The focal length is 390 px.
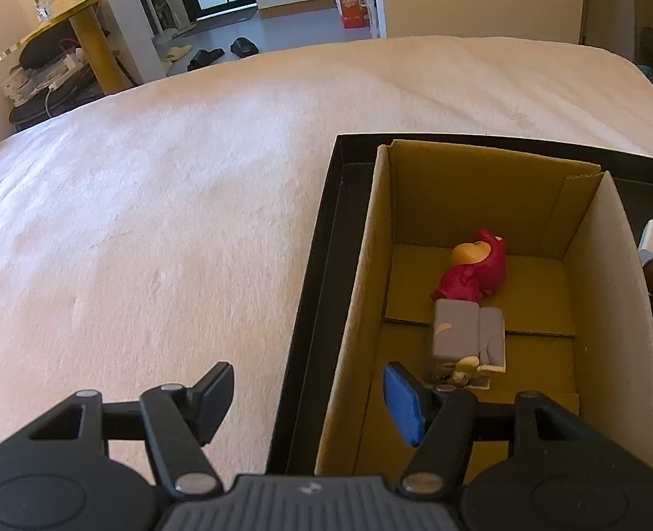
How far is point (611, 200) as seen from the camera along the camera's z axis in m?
0.188

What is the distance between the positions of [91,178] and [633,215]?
0.674 m

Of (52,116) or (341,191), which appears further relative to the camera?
(52,116)

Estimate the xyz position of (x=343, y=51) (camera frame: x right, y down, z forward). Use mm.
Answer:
(33, -366, 594)

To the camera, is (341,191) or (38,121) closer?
(341,191)

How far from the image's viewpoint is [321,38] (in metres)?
1.884

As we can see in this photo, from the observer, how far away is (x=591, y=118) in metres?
0.397

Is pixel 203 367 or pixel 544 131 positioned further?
pixel 544 131

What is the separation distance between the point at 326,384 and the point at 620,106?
0.558 meters

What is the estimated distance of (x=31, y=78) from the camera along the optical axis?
3.666 ft

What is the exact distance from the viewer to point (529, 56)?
521mm

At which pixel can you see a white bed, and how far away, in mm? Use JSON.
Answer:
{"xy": [132, 217], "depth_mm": 398}

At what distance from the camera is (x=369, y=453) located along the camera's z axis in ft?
0.679

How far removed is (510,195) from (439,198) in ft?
0.162

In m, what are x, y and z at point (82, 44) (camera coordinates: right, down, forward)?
(-0.665, -0.622, 0.788)

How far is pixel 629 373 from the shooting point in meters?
0.148

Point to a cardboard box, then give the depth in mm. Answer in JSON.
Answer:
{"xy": [621, 295], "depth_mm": 170}

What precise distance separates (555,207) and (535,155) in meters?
0.043

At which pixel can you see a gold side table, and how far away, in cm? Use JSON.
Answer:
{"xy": [99, 53], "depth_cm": 82.7}

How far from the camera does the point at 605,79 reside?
460 millimetres
